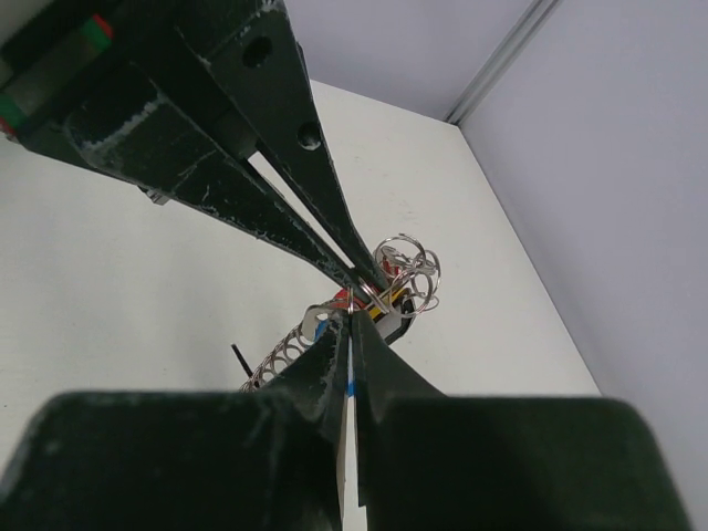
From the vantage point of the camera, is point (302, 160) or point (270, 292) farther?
point (270, 292)

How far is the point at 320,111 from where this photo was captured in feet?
2.13

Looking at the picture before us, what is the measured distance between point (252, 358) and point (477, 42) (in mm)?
708

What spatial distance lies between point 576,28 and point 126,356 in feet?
2.59

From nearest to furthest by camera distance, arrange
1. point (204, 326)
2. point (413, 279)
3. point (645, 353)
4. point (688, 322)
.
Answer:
1. point (413, 279)
2. point (204, 326)
3. point (688, 322)
4. point (645, 353)

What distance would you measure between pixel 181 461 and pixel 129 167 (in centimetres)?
8.5

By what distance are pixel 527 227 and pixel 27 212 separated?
69.1cm

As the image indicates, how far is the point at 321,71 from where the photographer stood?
2.463 feet

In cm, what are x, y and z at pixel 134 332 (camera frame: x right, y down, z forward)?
(-17.6, 5.1, 34.0)

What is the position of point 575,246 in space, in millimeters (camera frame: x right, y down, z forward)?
(343, -35, 667)

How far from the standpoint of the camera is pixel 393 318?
0.19 metres

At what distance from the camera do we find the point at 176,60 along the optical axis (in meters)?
0.09

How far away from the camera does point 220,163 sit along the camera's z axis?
4.47 inches

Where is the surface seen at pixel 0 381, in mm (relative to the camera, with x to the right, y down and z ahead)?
(-235, 74, 281)

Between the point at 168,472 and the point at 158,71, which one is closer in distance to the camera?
the point at 168,472

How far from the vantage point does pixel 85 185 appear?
392 millimetres

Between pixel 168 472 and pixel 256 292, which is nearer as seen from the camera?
pixel 168 472

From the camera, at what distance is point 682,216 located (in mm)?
548

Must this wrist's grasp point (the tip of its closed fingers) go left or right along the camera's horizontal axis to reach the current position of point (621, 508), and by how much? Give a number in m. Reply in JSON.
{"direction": "right", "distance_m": 0.020}

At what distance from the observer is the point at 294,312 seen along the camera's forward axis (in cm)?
42.4

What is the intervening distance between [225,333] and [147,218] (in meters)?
0.14

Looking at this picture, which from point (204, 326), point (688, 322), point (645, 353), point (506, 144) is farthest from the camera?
point (506, 144)

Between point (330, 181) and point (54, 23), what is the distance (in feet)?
0.25

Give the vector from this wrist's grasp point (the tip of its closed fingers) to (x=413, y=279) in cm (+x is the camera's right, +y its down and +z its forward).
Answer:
(2.7, -1.3, 4.1)

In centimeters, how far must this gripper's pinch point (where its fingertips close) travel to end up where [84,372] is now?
25.7

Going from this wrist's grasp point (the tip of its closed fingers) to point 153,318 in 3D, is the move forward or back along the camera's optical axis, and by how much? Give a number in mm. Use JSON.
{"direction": "forward", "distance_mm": 205}

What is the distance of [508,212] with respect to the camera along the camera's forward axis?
77.8cm
